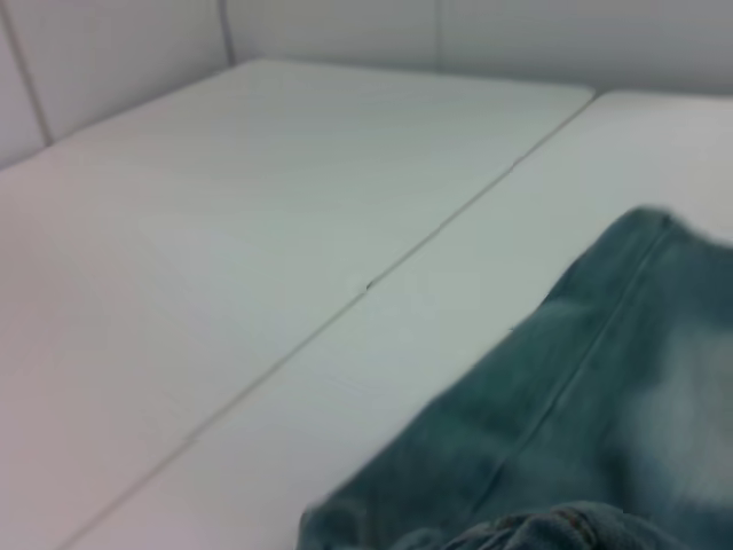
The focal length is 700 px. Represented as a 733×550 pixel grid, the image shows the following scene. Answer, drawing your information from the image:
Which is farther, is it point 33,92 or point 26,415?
point 33,92

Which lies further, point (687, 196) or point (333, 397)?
point (687, 196)

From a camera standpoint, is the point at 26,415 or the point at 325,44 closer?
the point at 26,415

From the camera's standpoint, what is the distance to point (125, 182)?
78.7 centimetres

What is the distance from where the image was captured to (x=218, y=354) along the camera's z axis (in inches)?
19.41

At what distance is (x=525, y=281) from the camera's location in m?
0.523

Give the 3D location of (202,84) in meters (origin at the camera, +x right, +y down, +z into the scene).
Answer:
(-0.244, -0.303, 1.095)

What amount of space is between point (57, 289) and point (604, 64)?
688mm

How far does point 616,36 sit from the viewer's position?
0.856 m

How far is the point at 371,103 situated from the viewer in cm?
91.3

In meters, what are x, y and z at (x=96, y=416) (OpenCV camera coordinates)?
(-0.169, 0.089, 0.454)

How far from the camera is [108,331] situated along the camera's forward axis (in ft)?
1.754

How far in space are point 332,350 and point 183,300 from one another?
5.83 inches

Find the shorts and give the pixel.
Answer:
(597, 401)

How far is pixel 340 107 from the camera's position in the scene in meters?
0.916

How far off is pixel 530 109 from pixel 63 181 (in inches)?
21.58

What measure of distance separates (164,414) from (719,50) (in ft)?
2.381

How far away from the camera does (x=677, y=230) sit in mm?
534
